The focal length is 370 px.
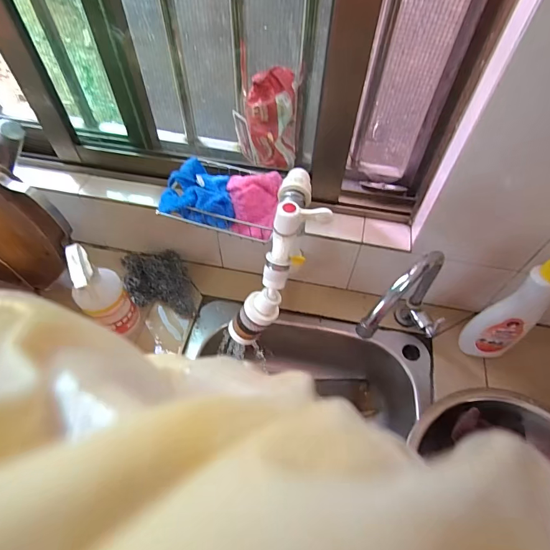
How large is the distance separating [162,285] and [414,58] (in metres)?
0.902

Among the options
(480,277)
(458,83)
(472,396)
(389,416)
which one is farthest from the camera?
(389,416)

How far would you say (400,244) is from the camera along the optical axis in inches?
23.91

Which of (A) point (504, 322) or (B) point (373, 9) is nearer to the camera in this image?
(B) point (373, 9)

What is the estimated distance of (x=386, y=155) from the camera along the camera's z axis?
1275mm

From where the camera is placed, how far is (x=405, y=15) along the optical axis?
949 mm

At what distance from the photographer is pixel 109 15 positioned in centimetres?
47.8

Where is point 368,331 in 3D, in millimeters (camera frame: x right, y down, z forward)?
(117, 72, 473)

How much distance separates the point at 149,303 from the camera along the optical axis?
685 millimetres

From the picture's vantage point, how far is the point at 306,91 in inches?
23.68

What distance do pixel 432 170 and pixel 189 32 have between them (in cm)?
94.0

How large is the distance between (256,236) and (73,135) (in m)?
0.374

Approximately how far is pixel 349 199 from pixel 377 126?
69.1 cm

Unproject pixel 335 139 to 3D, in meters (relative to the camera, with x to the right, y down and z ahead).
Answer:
(0.088, -0.197, 0.544)

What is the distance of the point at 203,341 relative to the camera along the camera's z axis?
67.1 centimetres

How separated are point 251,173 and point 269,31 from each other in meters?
0.722

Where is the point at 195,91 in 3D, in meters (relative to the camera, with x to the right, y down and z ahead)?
(-0.265, -0.611, 1.250)

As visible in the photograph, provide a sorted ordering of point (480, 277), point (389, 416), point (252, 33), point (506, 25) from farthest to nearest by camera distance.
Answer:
point (252, 33), point (389, 416), point (480, 277), point (506, 25)

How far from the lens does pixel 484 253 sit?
2.055ft

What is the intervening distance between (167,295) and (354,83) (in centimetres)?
46.1

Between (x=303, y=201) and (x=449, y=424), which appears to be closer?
(x=303, y=201)

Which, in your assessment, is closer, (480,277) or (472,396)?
(472,396)

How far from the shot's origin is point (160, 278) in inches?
27.21
